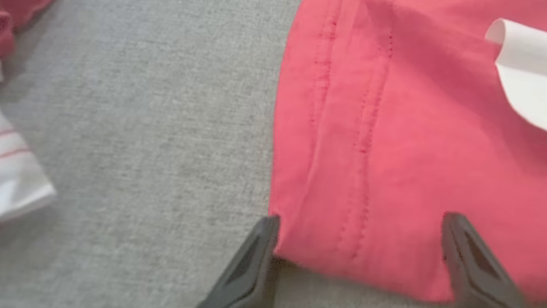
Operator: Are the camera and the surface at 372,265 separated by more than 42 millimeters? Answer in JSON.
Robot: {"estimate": true}
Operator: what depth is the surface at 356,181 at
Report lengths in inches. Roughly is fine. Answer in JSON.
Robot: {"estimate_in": 4}
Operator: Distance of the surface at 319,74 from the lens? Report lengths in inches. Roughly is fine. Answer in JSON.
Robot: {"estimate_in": 6}
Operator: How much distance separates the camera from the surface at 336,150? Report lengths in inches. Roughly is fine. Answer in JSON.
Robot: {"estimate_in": 5}
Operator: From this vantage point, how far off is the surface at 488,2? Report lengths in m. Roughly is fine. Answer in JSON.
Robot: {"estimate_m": 0.18}
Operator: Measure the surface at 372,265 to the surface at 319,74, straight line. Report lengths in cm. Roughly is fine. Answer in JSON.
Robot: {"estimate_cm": 8}
